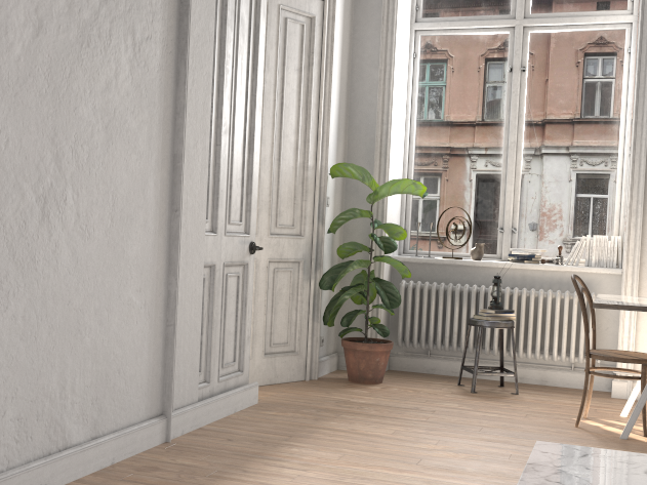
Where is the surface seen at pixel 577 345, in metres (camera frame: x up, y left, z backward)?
(-0.79, -1.96, -7.11)

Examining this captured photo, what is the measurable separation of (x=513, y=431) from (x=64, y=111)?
319cm

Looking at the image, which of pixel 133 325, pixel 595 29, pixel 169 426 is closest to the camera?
pixel 133 325

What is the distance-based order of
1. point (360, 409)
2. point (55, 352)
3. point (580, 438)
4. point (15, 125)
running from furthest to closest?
point (360, 409) → point (580, 438) → point (55, 352) → point (15, 125)

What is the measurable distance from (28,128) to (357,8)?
444cm

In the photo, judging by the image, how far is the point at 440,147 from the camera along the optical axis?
768 centimetres

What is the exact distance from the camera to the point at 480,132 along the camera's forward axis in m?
7.58

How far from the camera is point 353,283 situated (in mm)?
7059

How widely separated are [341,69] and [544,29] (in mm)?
1676

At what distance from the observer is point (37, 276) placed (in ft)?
11.5

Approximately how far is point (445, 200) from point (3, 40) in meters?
4.93

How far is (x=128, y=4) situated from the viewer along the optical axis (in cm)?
408

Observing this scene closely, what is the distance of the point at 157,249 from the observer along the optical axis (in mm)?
4441

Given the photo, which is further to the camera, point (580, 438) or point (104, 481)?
point (580, 438)

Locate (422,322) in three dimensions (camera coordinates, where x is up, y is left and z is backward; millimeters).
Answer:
(-639, -791, -7288)

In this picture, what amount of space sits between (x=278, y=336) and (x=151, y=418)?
2146mm

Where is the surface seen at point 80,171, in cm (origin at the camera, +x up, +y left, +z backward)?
(30, 102, -377)

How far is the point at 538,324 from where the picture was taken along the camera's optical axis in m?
7.01

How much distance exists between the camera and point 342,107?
23.8 feet

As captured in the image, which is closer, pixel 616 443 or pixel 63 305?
pixel 63 305

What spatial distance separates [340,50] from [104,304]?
12.4 ft

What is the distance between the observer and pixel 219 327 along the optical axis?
17.2 ft

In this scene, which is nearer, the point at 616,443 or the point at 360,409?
the point at 616,443
